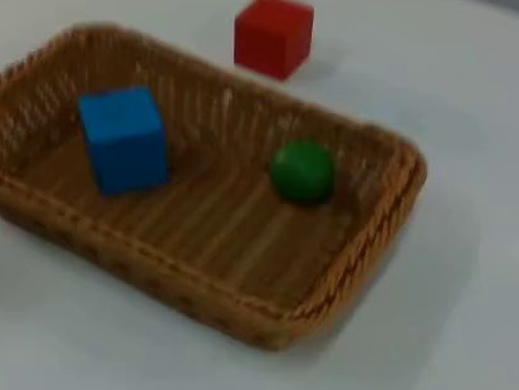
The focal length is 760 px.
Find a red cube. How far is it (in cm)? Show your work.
Location: (274, 27)
Opposite edges: (235, 22), (309, 47)
Size in pixels = √((309 - 235)² + (47 - 22)²) = 78 px
Real size ≈ 6.8 cm
Depth = focal length · real size / size in pixels = 760 · 6.8 / 78 = 66.3 cm
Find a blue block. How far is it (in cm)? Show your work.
Location: (126, 142)
Opposite edges: (116, 91), (135, 188)
Size in pixels = √((135 - 116)² + (188 - 91)²) = 99 px
Real size ≈ 6.7 cm
Depth = focal length · real size / size in pixels = 760 · 6.7 / 99 = 51.4 cm
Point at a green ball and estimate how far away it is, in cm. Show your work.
Location: (302, 167)
Opposite edges: (270, 172), (334, 172)
Size in pixels = 334 - 270 = 64 px
Real size ≈ 4.3 cm
Depth = focal length · real size / size in pixels = 760 · 4.3 / 64 = 51.1 cm
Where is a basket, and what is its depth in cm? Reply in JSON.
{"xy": [258, 266], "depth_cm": 49.0}
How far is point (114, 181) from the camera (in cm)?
52.6
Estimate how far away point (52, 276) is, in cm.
50.0
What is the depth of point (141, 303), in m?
0.49
